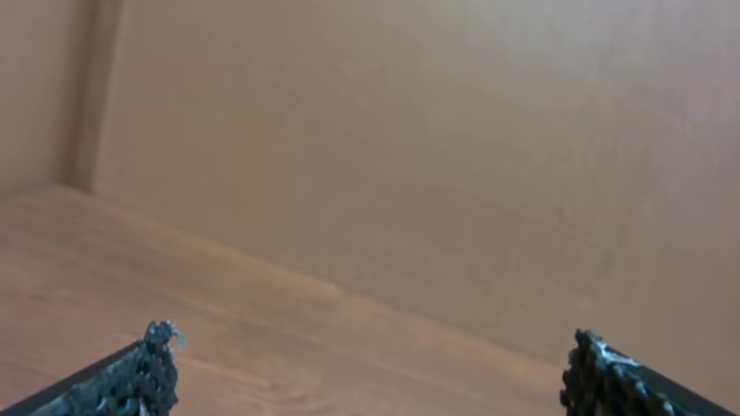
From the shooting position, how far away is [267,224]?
2.226 ft

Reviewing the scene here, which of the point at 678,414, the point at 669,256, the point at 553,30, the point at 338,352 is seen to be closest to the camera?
the point at 678,414

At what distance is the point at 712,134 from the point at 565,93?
8.33 inches

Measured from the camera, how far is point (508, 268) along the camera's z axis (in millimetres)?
651

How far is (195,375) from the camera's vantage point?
1.376ft

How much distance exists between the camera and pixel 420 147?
2.046 ft

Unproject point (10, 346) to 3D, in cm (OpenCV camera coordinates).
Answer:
(-33.0, 12.7, 38.4)

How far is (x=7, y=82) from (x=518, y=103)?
70.3 centimetres

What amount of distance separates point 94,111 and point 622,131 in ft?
2.650

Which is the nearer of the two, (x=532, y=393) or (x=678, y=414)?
(x=678, y=414)

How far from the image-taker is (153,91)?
0.652 metres

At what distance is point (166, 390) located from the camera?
0.304 feet

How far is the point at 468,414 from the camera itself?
497 mm

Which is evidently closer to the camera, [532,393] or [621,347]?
[532,393]

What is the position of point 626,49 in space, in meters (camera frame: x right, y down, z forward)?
(0.350, -0.216, 0.560)

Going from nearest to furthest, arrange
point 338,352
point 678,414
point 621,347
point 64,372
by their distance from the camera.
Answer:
1. point 678,414
2. point 64,372
3. point 338,352
4. point 621,347

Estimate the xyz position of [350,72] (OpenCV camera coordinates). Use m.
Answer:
(-0.029, -0.197, 0.610)

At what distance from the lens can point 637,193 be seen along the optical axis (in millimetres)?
602

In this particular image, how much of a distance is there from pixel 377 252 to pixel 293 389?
27.3 cm

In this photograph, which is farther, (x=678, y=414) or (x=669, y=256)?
(x=669, y=256)

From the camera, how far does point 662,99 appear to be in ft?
1.869

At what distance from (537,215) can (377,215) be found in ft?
0.801

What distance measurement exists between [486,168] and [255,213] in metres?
0.369
